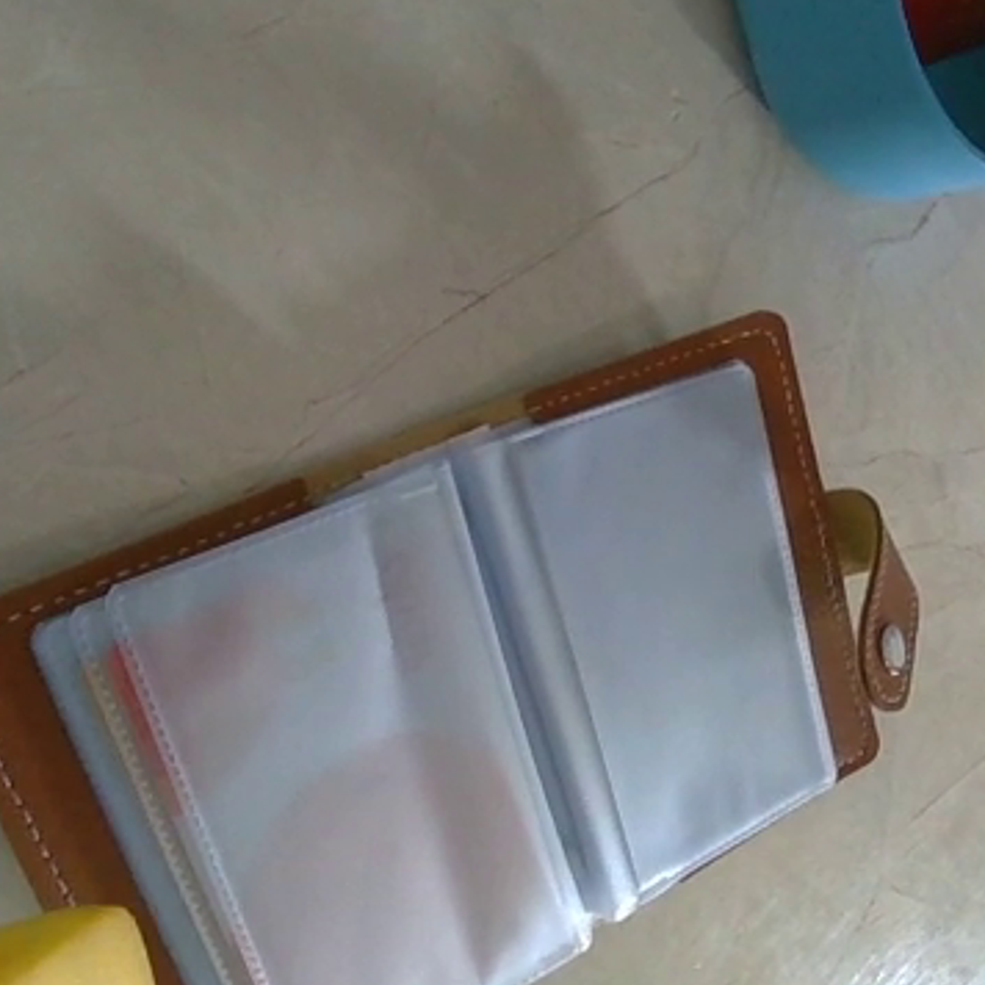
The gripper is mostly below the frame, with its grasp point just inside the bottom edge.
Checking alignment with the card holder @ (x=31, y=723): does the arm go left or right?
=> Left.
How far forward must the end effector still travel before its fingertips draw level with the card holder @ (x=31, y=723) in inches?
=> ~2.1 inches.
